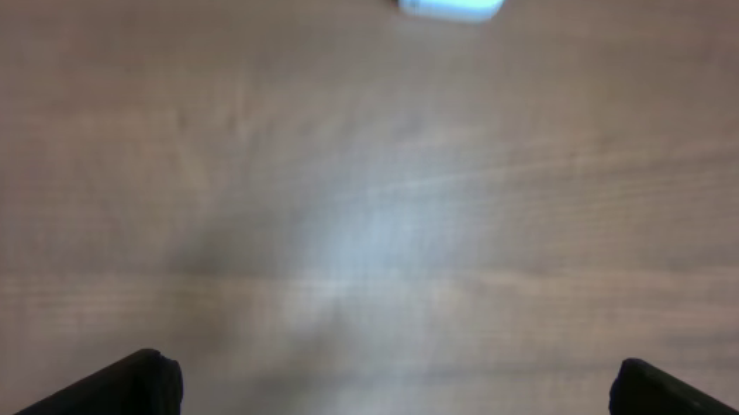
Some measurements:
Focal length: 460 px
### Can you estimate how far the spot at pixel (x=3, y=76) is from the spot at pixel (x=358, y=193), in inches?
10.5 inches

### How far into the scene is the spot at pixel (x=338, y=27), counting from the camera, in inches?
15.0 inches

### farther from camera: the spot at pixel (x=117, y=308) than the spot at pixel (x=610, y=79)? Reply YES or NO.
NO

### Is it the spot at pixel (x=3, y=76) or the spot at pixel (x=694, y=161) that's farther from the camera?
the spot at pixel (x=694, y=161)

### How far away does the spot at pixel (x=331, y=397) sit from the point where this was shot, in inches?
13.1 inches

### How far off is the spot at pixel (x=358, y=193) from whoever took this picture, in inches?
14.2 inches

